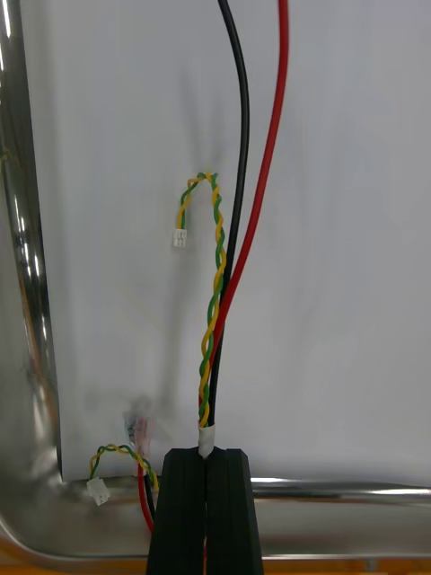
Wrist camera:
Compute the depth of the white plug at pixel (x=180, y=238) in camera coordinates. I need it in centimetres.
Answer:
12.0
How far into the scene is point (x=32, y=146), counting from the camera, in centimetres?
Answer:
11.0
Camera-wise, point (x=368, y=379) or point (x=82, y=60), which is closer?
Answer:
point (x=82, y=60)
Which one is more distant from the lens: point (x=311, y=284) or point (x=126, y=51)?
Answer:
point (x=311, y=284)
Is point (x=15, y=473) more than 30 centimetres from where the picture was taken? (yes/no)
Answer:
no
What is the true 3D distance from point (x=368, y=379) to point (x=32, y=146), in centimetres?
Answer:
15.0
